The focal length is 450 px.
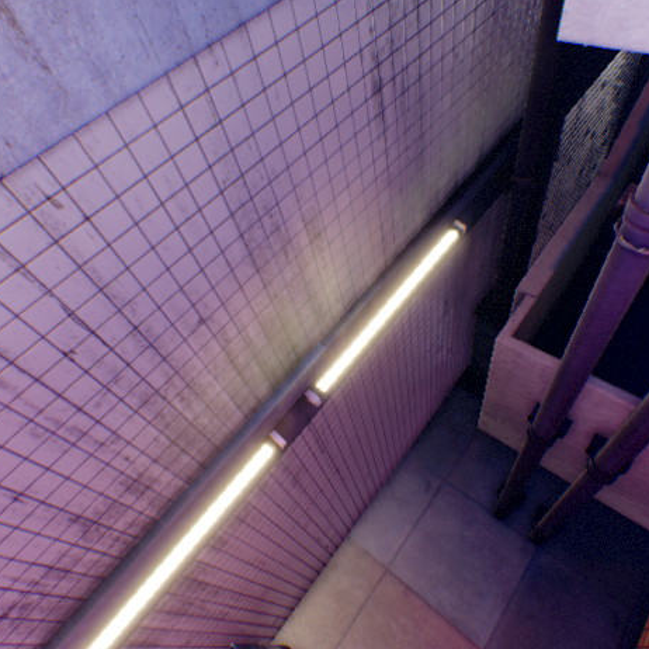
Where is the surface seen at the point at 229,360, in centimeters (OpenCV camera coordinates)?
(-57, 22, 274)

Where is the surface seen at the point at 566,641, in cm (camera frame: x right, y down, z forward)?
(302, 394, 549)

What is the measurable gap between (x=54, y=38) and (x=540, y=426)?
13.0 feet

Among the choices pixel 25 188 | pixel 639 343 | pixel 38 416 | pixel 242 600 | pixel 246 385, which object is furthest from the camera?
pixel 639 343

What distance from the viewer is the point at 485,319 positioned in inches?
251

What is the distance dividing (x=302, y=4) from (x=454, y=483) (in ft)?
21.4

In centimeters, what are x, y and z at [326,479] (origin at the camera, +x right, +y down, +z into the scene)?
(3, 171, 496)

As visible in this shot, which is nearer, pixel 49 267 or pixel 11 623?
pixel 49 267

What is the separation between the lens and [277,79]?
6.82 ft

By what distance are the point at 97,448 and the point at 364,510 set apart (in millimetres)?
5386

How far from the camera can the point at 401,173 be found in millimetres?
3277

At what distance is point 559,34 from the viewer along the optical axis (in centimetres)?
202

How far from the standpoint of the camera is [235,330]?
2656mm

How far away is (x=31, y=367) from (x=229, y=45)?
4.95ft

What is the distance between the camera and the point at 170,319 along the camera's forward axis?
2.25 meters

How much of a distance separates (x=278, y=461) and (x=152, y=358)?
194cm

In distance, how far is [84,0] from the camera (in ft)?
4.58

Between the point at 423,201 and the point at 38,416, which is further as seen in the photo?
the point at 423,201

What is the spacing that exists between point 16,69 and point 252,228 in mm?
1185

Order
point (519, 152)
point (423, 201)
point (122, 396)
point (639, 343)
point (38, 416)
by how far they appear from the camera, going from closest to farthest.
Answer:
1. point (38, 416)
2. point (122, 396)
3. point (423, 201)
4. point (519, 152)
5. point (639, 343)

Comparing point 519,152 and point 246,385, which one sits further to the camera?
point 519,152

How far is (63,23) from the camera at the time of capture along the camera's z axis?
4.54 feet

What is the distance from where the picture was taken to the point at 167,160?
1.86 m
